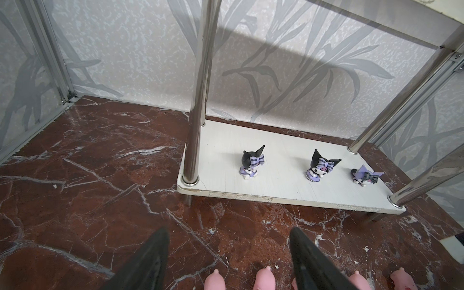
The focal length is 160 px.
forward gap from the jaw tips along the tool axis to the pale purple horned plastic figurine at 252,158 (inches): 7
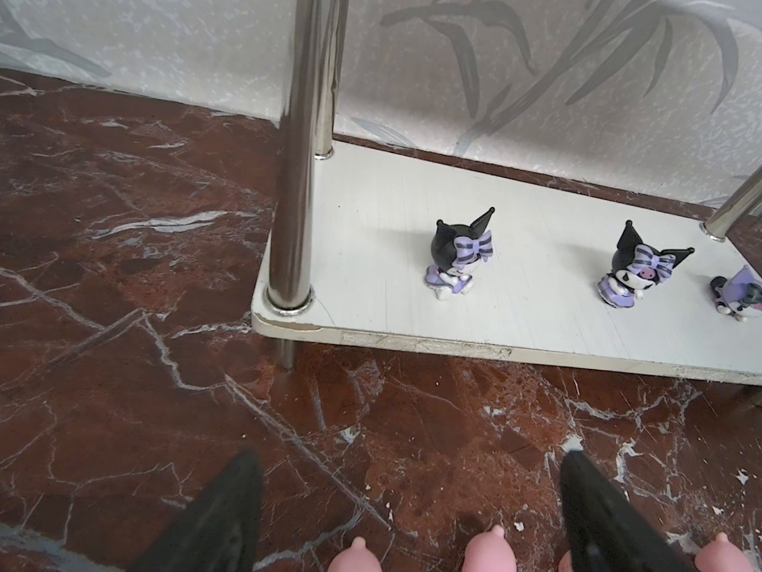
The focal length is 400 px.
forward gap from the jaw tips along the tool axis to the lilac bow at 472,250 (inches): 7
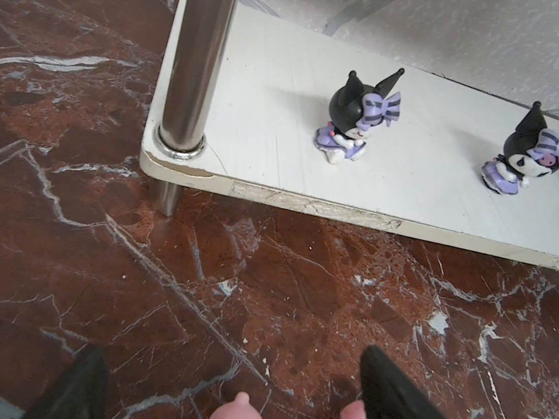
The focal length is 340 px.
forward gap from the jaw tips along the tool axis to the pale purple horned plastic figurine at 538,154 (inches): 6
